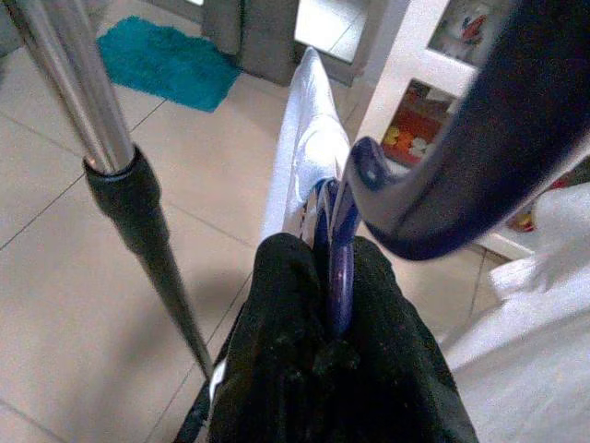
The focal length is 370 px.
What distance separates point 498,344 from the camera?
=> Depth: 9.6 in.
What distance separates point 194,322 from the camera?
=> Depth: 16.0 in.
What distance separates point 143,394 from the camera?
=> Depth: 30.4 in.
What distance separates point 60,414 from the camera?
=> Depth: 29.0 in.
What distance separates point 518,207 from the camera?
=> Depth: 2.4 in.
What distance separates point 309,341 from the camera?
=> Depth: 2.4 in.
